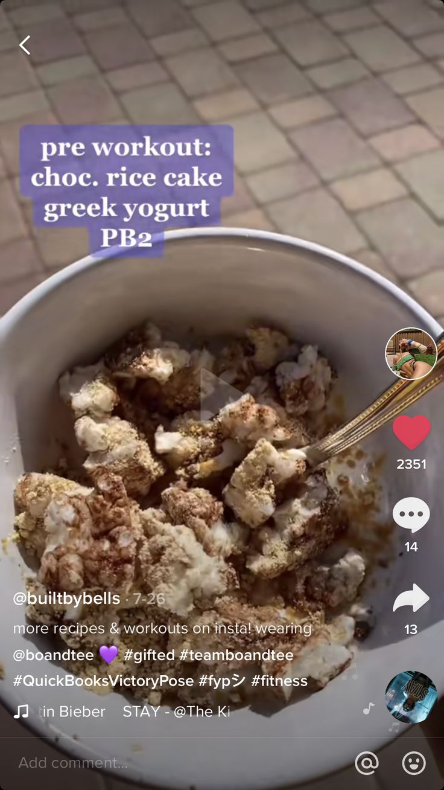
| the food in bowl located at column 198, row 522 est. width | 11.5 centimeters. |
